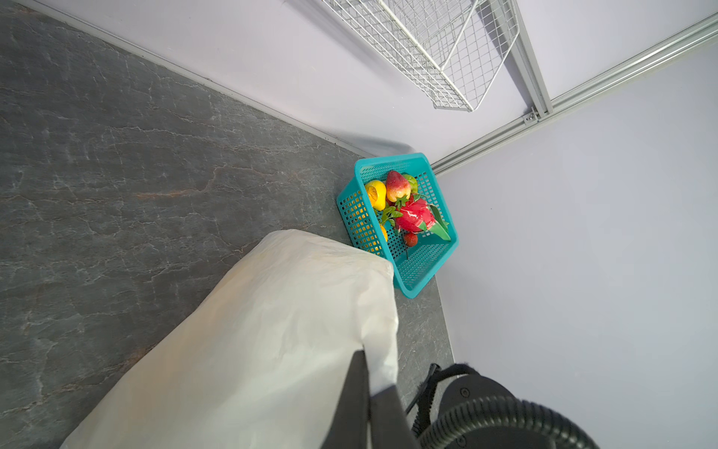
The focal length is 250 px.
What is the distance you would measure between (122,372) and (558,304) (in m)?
0.833

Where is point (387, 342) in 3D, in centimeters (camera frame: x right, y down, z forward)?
(0.9, 4.1, 9.2)

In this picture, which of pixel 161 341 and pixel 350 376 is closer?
pixel 350 376

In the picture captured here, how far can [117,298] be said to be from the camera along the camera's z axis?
0.868 feet

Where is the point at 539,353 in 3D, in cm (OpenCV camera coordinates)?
(45.6, 32.1, 65.5)

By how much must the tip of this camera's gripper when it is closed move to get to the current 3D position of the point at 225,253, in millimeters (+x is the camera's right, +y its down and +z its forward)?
(-192, -9, 260)

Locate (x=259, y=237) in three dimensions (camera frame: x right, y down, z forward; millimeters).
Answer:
(-163, 24, 398)

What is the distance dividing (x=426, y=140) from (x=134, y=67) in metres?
0.635

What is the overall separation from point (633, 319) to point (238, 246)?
32.10 inches

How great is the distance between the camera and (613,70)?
58.7cm

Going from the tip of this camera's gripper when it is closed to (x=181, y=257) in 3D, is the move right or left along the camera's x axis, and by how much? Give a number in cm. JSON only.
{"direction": "left", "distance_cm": 22.7}

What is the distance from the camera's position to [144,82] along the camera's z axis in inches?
13.55

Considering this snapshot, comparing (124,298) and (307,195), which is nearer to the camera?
(124,298)

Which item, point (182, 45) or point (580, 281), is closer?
point (182, 45)

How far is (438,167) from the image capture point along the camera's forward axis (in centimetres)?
87.1

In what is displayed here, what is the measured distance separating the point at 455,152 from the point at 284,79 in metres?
0.581

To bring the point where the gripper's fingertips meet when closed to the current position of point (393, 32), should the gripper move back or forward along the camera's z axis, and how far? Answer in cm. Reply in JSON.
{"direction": "forward", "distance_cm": 14.5}

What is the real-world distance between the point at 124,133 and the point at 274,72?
0.241m

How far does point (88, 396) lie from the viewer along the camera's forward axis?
233 mm

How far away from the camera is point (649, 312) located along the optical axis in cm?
54.0

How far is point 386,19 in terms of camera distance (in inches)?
8.77

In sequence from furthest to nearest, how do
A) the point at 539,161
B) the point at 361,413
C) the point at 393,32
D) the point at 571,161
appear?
the point at 539,161
the point at 571,161
the point at 393,32
the point at 361,413

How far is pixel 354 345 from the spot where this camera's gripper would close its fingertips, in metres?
0.012

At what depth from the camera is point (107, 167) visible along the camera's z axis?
11.39 inches

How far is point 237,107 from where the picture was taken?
1.443ft

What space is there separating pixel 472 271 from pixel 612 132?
46.6 centimetres

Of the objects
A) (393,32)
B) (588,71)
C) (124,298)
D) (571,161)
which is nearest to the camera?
(393,32)
